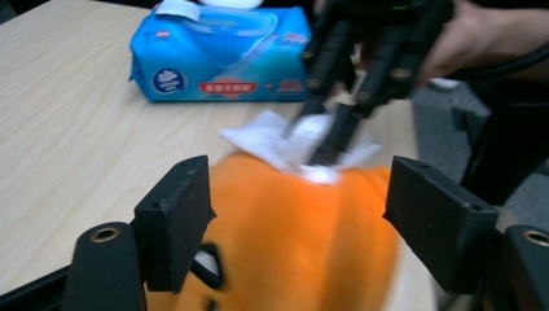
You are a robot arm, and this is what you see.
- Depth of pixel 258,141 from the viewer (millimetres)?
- Roughly 160 millimetres
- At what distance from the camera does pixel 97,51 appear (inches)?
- Roughly 15 inches
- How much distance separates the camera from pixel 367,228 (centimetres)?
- Roughly 13 centimetres
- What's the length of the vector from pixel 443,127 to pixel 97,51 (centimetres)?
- Roughly 133 centimetres
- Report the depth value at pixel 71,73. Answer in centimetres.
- Roughly 35 centimetres
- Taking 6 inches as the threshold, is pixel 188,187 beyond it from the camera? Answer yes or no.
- No
